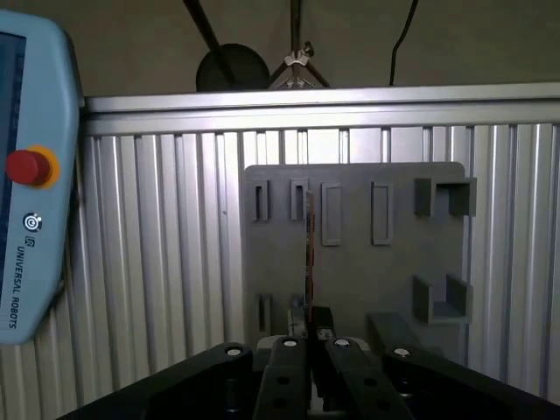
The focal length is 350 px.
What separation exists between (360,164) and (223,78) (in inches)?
34.47

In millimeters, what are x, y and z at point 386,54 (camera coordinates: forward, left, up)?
(1140, -351, 528)

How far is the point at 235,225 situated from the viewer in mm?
337

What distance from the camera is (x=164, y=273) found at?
1.129 feet

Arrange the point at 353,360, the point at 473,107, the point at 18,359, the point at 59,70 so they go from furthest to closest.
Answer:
the point at 18,359, the point at 473,107, the point at 59,70, the point at 353,360

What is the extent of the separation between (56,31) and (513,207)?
17.13 inches

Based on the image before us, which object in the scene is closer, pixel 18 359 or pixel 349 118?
pixel 349 118

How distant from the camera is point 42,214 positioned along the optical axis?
302mm

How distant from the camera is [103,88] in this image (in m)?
1.194

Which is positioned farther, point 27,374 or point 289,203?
point 27,374

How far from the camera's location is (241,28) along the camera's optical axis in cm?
114.2

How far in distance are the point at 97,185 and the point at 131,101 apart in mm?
88

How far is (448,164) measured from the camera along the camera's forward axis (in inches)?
12.57

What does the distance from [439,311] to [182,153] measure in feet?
0.922

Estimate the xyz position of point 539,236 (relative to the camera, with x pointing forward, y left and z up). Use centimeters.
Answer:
(32.9, -24.9, -2.2)

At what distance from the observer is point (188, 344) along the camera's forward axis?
0.350 m

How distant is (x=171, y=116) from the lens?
0.331m
